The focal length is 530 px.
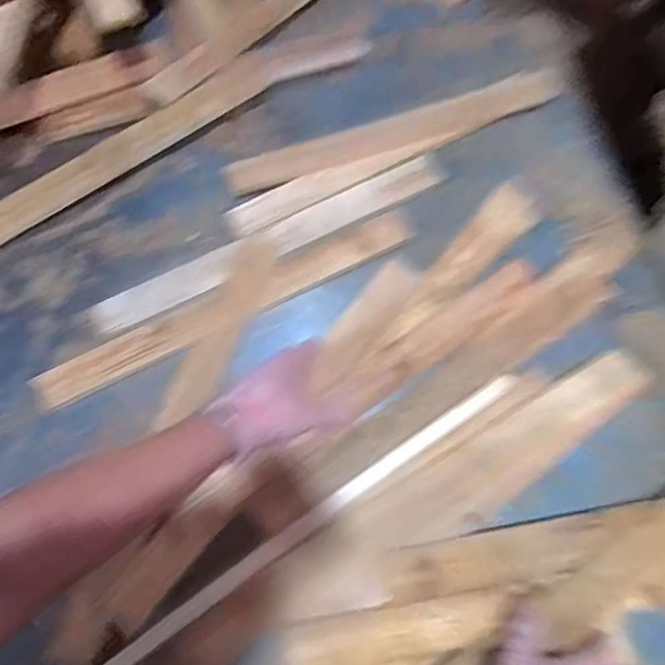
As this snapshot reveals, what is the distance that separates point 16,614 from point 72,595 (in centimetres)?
19.1

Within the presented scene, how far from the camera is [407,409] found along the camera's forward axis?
61.1 cm

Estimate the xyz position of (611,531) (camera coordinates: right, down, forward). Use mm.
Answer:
(291, 207, 555)

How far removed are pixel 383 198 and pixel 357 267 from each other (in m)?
0.12

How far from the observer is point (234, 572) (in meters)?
0.54

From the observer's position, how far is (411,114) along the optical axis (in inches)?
31.48

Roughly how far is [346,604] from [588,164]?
677 millimetres

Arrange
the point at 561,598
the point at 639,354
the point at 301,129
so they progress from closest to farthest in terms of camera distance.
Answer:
1. the point at 561,598
2. the point at 639,354
3. the point at 301,129

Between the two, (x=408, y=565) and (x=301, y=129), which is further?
(x=301, y=129)

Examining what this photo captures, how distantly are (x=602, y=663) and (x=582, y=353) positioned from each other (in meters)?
0.32

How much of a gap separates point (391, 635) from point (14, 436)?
0.49 metres

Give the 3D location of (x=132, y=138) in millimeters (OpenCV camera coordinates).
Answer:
(-289, -280, 769)

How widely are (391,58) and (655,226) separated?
1.519 ft

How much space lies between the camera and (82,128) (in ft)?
2.71

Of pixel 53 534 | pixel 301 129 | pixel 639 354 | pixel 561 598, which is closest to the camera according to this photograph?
pixel 53 534

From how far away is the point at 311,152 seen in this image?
77.6 cm

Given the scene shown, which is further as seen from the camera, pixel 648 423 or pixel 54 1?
pixel 54 1

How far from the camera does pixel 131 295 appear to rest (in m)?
0.69

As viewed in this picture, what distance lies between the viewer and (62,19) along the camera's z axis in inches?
31.91

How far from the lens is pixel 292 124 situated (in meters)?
0.82

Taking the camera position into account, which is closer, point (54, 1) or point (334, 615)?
point (334, 615)

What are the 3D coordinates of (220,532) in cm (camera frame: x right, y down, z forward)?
(-11.8, 21.2, 56.5)

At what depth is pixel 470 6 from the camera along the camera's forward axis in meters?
0.91
